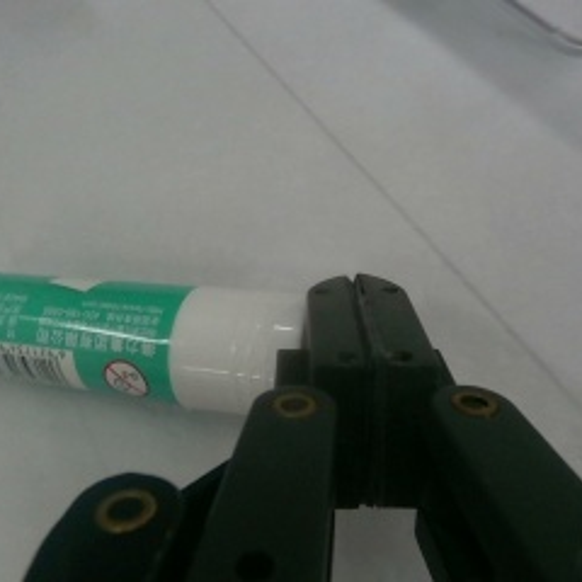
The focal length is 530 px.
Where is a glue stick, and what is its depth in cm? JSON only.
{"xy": [175, 345], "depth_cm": 10.4}
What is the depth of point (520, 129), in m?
0.13
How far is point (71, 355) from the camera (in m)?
0.11
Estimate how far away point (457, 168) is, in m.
0.13
